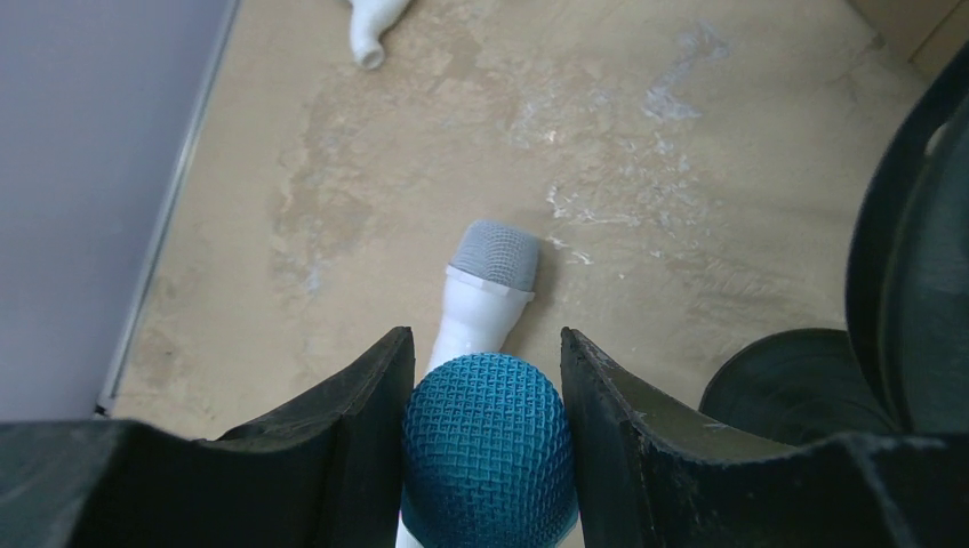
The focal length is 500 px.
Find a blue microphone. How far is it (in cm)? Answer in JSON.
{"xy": [489, 461], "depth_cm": 10.5}
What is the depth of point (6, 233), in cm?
36.5
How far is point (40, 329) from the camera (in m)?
0.401
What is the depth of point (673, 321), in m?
0.259
